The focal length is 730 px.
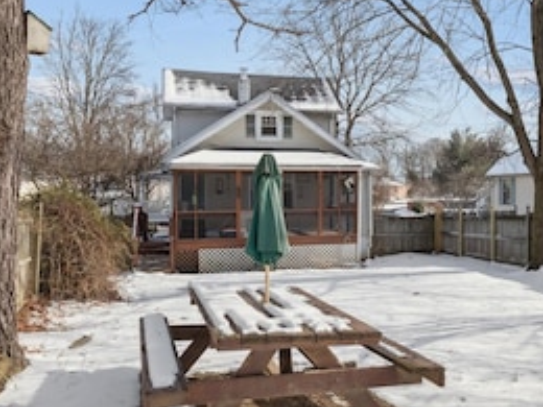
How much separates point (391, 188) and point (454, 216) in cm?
3182

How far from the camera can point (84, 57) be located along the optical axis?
113 ft

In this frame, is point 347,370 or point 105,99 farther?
point 105,99

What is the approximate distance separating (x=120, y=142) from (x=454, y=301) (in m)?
19.7

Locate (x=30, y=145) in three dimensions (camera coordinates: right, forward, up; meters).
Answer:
(-7.68, 25.23, 1.97)

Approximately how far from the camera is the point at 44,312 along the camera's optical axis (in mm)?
10612

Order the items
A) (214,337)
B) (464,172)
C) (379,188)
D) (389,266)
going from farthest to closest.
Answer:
(464,172) > (379,188) > (389,266) > (214,337)

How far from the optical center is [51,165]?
75.8 feet

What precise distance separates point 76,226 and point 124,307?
1.65 meters

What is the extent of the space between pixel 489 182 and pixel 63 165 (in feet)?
65.5

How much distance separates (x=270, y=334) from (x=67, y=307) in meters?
7.57

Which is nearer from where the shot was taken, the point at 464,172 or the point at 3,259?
the point at 3,259

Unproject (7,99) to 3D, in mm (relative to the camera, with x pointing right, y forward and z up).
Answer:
(-2141, 6409, 880)

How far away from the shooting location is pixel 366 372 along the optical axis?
463 cm

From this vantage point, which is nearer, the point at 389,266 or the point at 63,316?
the point at 63,316

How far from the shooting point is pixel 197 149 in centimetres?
1909

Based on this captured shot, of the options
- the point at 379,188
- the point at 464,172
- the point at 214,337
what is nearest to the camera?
the point at 214,337

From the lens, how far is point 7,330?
6635mm

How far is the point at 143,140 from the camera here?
33154 mm

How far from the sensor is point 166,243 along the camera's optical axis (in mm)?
21874

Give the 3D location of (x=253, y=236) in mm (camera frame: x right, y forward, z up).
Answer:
(-109, 5509, -240)

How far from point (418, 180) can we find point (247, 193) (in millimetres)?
41742

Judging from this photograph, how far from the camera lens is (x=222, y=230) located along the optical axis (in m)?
19.8
